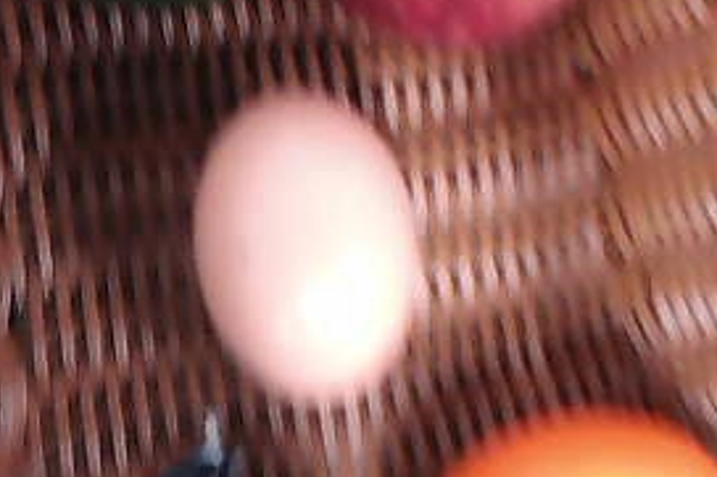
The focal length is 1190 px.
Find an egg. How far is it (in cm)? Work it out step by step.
Position in the image: (307, 256)
Endpoints: (275, 93), (337, 403)
Size in the image = √((337 − 275)² + (403 − 93)²) = 316 px
Actual size ≈ 6.2 cm
Distance from the camera = focal length × actual size ÷ size in the image = 1190 × 6.2 ÷ 316 = 23.3 cm
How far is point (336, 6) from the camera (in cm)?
27.1
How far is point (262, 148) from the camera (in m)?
0.23
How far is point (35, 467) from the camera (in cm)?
24.1
